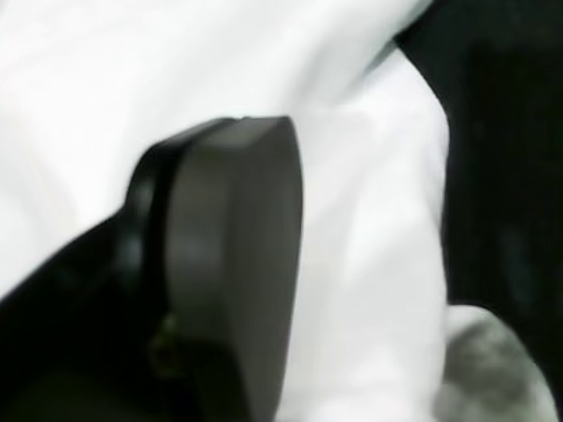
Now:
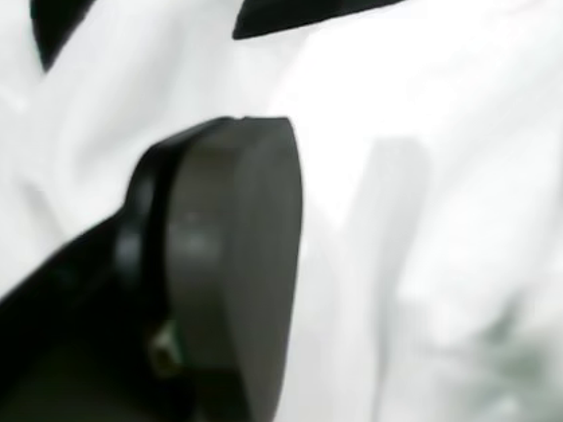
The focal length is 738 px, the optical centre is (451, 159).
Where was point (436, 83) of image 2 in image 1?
[157, 16]
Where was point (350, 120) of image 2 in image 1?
[67, 64]
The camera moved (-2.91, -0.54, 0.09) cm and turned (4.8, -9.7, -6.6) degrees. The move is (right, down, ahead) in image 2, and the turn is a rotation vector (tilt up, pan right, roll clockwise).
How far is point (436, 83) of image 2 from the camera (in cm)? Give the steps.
In image 1: (157, 16)
Lens distortion: small
Corrected for the turn = (157, 16) rotated by (-4.8, 9.7, 6.6) degrees = (310, 61)
Parallax in x = 310 - 436 = -126 px
Pixels from centre = 310 - 451 = -141 px
Depth = (focal length * move right - pixels from centre * move ahead) / parallax = (738 * (-2.91) - (-141) * 0.09) / (-126) = (-2147.58 - (-12.69)) / (-126) = -2134.89 / (-126) = 16.9 cm
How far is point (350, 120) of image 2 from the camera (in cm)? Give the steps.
In image 1: (67, 64)
Lens distortion: small
Corrected for the turn = (67, 64) rotated by (-4.8, 9.7, 6.6) degrees = (225, 97)
Parallax in x = 225 - 350 = -125 px
Pixels from centre = 225 - 451 = -226 px
Depth = (focal length * move right - pixels from centre * move ahead) / parallax = (738 * (-2.91) - (-226) * 0.09) / (-125) = (-2147.58 - (-20.34)) / (-125) = -2127.24 / (-125) = 17.0 cm
